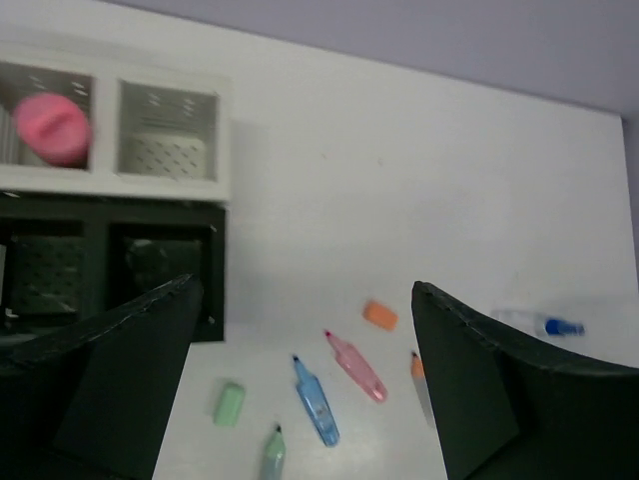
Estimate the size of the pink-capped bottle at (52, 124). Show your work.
True size ~ 5.0 cm
Edges: (52, 92), (52, 165)
Size in the image = 165 - 92 = 73 px
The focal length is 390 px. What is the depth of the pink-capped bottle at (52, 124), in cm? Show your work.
Depth = focal length * true size / size in the image = 390 * 5.0 / 73 = 26.7 cm
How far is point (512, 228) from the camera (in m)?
0.603
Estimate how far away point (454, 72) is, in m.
0.581
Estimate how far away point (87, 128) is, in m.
0.284
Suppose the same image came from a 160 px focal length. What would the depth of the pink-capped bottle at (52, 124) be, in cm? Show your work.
Depth = focal length * true size / size in the image = 160 * 5.0 / 73 = 11.0 cm
